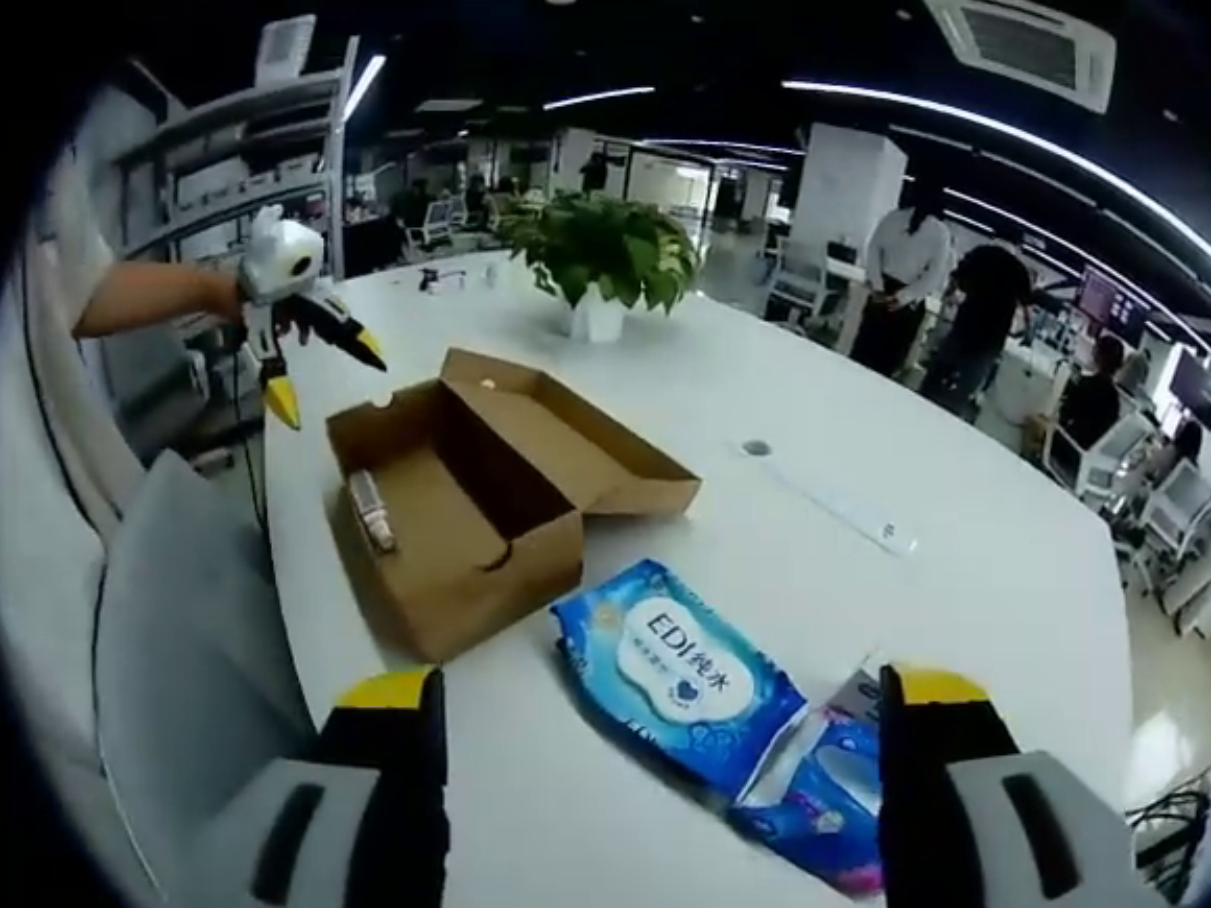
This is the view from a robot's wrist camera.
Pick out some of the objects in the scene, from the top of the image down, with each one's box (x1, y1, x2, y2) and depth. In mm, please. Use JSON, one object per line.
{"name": "green potted plant", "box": [501, 192, 697, 342], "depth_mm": 693}
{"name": "white office chair", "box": [768, 240, 829, 326], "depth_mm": 3006}
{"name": "brown cardboard box", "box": [328, 349, 699, 664], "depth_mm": 429}
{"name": "blue wet wipes pack", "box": [551, 559, 806, 799], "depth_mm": 298}

